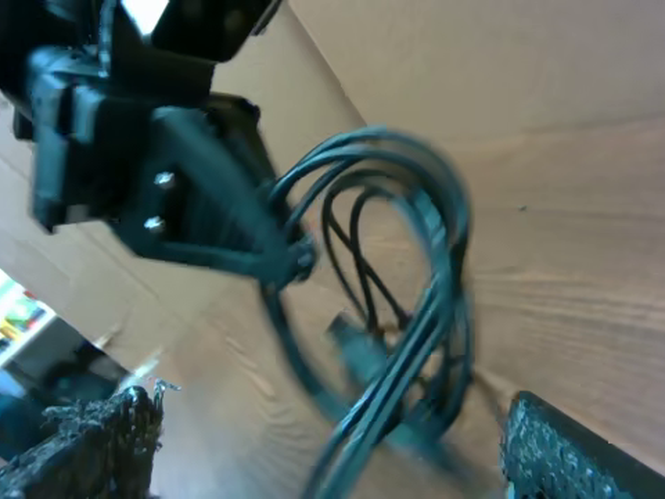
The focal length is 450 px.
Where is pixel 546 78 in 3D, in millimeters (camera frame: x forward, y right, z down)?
(602, 291, -232)

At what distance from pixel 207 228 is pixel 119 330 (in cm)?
84.8

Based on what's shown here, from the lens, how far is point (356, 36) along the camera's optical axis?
33.13 inches

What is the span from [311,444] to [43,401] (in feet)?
11.09

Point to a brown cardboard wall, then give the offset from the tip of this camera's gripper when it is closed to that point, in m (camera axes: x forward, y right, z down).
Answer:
[522,56], offset (0.508, 0.258, -0.297)

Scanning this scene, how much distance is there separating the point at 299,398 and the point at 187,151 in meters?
0.45

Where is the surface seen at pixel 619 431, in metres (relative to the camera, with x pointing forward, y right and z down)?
(0.308, 0.200, 0.127)

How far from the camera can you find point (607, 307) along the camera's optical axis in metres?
0.38

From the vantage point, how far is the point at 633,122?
549 millimetres

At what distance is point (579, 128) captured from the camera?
612 mm

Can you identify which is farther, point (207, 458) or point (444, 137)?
point (444, 137)

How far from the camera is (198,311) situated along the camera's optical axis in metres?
0.99

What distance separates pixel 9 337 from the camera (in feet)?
10.31

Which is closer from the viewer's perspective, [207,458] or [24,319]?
[207,458]

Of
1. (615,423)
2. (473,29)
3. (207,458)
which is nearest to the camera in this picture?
(615,423)

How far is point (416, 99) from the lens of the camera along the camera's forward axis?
843mm

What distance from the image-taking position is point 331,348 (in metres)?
0.60

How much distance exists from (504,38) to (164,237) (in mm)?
591
